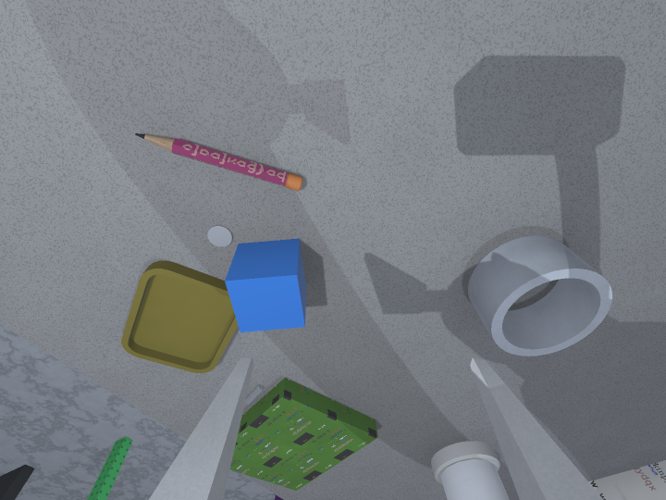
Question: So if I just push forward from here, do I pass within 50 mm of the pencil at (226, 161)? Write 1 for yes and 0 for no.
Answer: 0

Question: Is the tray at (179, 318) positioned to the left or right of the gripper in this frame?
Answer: left

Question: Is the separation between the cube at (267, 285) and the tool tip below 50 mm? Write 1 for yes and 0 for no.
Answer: 0

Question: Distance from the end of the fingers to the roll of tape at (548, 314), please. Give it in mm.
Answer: 267

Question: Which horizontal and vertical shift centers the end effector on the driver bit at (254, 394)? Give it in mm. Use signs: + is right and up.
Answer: -97, -229

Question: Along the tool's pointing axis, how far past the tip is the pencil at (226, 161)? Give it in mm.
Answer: 142

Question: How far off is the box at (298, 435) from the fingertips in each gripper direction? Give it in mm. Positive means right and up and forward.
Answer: -51, -283, 137

